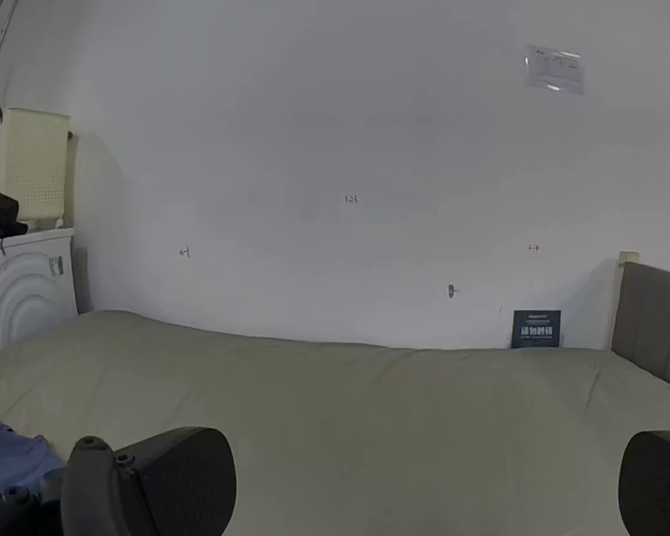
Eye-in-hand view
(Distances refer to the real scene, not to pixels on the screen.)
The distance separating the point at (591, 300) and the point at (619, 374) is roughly three hundred sixty-seven millimetres.
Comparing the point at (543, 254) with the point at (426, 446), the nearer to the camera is the point at (426, 446).
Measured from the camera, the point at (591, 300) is nine hundred sixty-six millimetres away.
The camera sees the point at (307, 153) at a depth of one thousand one hundred seven millimetres.
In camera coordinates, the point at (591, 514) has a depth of three hundred eighteen millimetres.
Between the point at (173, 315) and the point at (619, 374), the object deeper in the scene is the point at (173, 315).
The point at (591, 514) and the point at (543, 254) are eight hundred fifty-eight millimetres apart.
